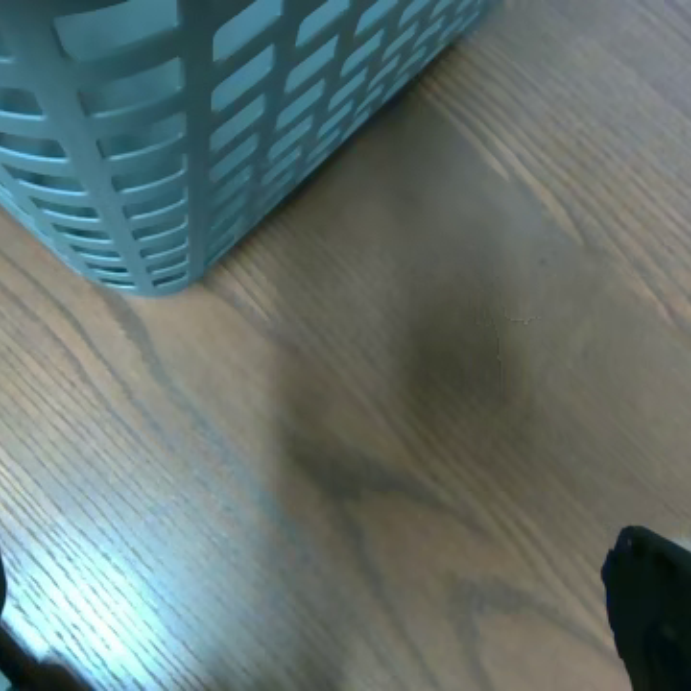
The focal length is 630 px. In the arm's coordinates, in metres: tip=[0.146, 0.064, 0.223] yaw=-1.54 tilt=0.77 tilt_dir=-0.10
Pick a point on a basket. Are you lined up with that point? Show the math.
Basket: at (135, 116)
Where the gripper would land if it went straight down: (235, 550)
Offset right in the image ≈ -0.039 m
Offset up in the image ≈ 0.113 m
Image right, in the arm's axes = (cos(yaw), sin(yaw)) = (cos(-1.54), sin(-1.54)) = (0.031, -1.000)
Image up, in the arm's axes = (-sin(yaw), cos(yaw)) = (1.000, 0.031)
Move = offset right × image right + offset up × image up = -0.039 × (0.031, -1.000) + 0.113 × (1.000, 0.031) = (0.112, 0.043) m
Target = tip + move = (0.146, 0.064) + (0.112, 0.043) = (0.258, 0.107) m
Distance to move = √(0.112² + 0.043²) = 0.120 m
Lined up (within 0.02 m)? 0.120 ≥ 0.02, so no
